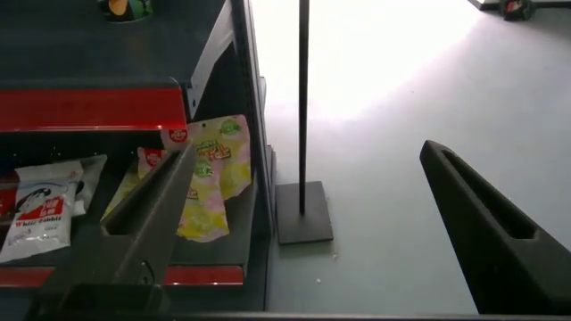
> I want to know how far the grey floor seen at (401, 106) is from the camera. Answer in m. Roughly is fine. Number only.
1.73
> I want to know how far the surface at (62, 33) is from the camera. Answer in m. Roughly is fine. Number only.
0.37
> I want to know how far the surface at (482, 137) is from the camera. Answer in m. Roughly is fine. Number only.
1.56
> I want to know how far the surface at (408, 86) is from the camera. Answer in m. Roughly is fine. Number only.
1.84
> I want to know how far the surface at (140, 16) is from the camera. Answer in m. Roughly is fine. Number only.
0.39
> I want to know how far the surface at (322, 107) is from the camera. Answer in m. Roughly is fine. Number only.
1.74
